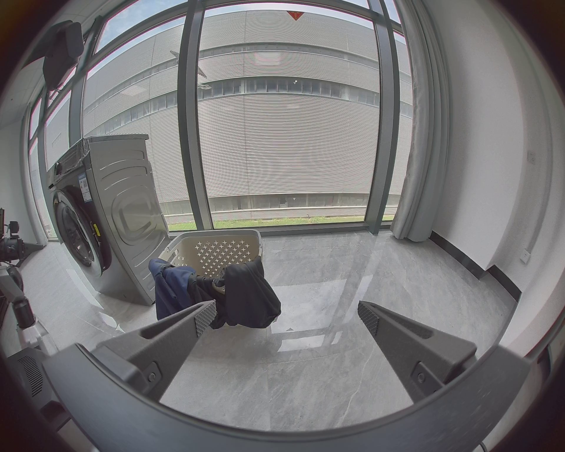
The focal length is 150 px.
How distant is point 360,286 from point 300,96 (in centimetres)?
129.2

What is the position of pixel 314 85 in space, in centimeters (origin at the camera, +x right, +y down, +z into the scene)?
(22.6, -100.1, 84.3)

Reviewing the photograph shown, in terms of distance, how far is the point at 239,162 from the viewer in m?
1.064

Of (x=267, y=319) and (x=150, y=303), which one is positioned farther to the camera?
(x=150, y=303)

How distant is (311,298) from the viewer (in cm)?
71.9

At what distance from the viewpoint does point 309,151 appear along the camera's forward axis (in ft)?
3.528

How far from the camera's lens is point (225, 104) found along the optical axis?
855 millimetres

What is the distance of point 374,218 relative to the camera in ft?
4.080

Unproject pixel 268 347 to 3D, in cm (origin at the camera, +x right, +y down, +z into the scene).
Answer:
(-5.6, 47.7, 50.3)

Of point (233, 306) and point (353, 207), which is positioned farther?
point (353, 207)

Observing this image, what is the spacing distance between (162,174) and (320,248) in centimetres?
137.6

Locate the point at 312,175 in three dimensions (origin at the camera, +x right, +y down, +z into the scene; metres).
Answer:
(0.236, -0.400, 1.164)

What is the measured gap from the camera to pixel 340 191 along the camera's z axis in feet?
4.094

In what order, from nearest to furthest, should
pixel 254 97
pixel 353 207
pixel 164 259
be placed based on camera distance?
pixel 164 259
pixel 254 97
pixel 353 207

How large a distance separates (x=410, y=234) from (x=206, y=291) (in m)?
1.512

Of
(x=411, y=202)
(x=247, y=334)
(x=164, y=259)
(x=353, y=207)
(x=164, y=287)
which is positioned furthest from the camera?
(x=353, y=207)

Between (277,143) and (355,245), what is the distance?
38.14 inches

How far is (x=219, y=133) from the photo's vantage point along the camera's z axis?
94.9 centimetres

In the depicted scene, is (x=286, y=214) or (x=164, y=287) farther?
(x=286, y=214)

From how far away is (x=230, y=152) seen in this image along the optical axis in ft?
3.351

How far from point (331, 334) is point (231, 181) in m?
1.153

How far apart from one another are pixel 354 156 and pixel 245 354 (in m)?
1.431

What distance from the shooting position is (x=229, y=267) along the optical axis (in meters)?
0.405
